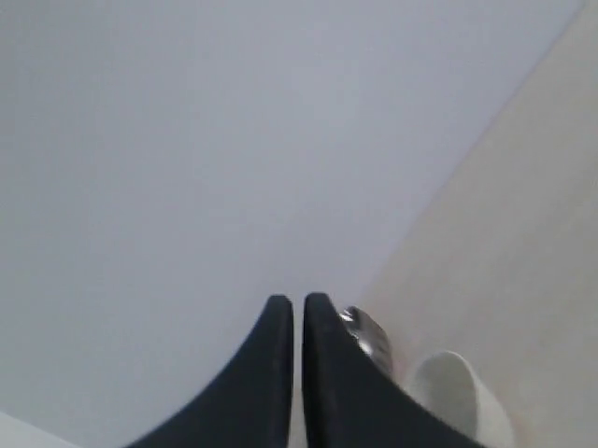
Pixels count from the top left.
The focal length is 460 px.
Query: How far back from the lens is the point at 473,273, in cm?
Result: 51.4 cm or so.
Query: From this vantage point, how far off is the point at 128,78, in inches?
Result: 24.1 in or so.
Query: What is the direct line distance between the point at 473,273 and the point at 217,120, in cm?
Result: Looks like 38.2 cm.
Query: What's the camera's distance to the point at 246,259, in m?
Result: Estimated at 0.741 m.
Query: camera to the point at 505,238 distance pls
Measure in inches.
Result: About 19.1 in from the camera.
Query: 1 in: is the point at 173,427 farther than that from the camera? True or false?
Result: true
